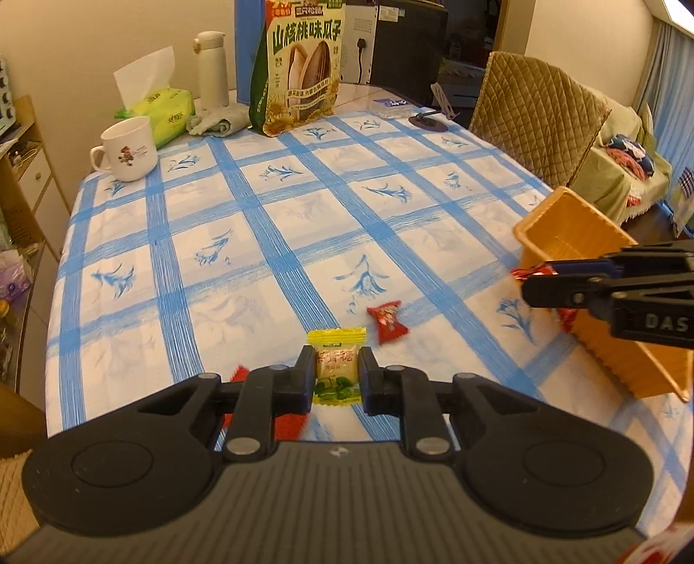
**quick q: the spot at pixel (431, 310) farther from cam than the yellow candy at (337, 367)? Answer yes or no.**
yes

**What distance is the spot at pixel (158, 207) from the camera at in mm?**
370 mm

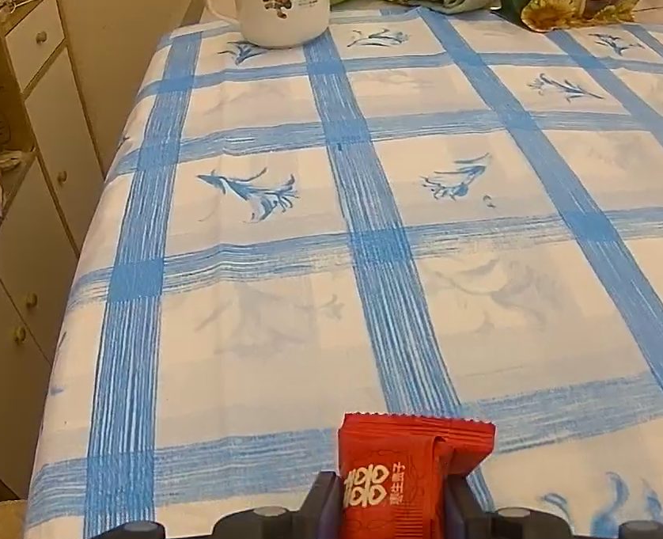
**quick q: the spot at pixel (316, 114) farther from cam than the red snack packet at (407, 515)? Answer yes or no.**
yes

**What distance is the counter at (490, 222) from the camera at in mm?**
301 mm

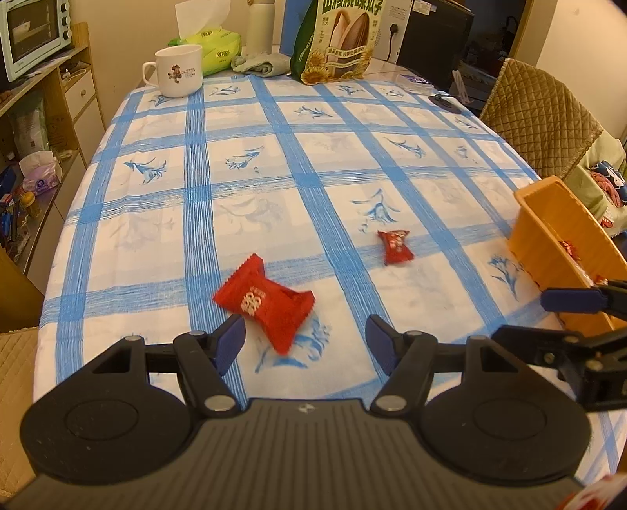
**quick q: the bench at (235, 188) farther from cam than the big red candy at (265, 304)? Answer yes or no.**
yes

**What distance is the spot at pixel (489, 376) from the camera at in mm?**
61 mm

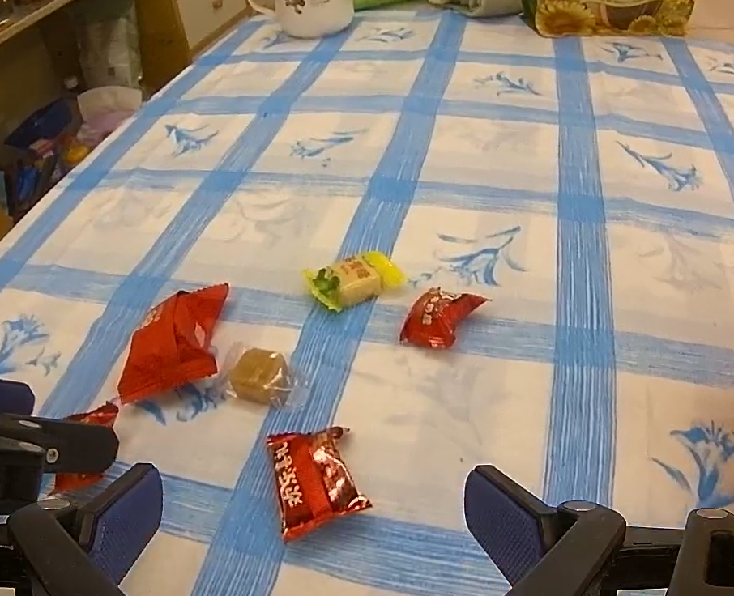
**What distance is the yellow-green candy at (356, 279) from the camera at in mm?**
294 mm

